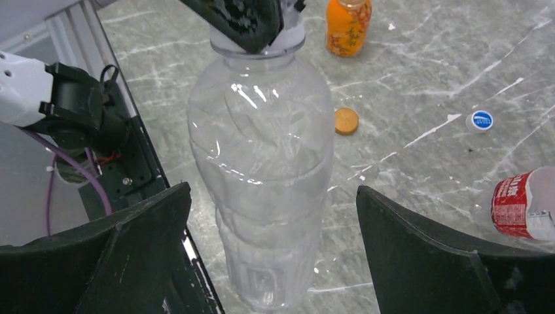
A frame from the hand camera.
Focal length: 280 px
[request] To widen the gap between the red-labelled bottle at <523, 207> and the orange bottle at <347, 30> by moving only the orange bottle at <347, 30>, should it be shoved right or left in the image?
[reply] left
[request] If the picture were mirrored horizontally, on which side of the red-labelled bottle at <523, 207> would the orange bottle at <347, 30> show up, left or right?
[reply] right
